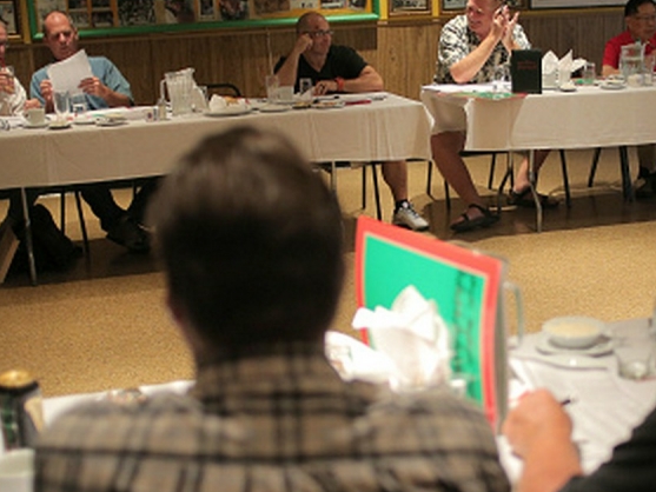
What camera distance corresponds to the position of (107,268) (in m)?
5.76

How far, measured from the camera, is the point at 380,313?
1.81 metres

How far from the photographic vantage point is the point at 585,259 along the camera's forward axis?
5.26m

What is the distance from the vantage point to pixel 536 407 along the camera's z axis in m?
1.62

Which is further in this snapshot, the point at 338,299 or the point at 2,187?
the point at 2,187

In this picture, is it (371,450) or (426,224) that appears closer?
(371,450)

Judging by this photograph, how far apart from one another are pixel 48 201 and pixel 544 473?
267 inches

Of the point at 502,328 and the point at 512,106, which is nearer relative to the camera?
the point at 502,328

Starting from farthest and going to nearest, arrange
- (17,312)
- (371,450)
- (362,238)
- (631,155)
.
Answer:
1. (631,155)
2. (17,312)
3. (362,238)
4. (371,450)

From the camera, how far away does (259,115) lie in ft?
17.8

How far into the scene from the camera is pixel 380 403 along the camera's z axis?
115cm

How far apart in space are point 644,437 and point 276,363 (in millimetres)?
421

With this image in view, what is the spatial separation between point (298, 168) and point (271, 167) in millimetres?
37

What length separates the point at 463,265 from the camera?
1682 millimetres

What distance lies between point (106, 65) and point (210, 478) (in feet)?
18.7

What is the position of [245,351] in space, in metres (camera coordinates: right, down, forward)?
(-0.08, 0.10, 1.08)

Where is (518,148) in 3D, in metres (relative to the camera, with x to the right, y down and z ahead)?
(0.99, -0.51, 5.59)

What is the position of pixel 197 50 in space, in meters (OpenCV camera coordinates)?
(-0.94, -1.42, 8.07)

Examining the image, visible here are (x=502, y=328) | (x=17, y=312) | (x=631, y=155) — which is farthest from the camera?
(x=631, y=155)

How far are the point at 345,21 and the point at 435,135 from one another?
7.82 ft

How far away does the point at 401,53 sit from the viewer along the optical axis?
8425mm

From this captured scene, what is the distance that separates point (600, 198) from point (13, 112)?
11.5 feet

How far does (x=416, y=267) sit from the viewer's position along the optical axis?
1.81 meters
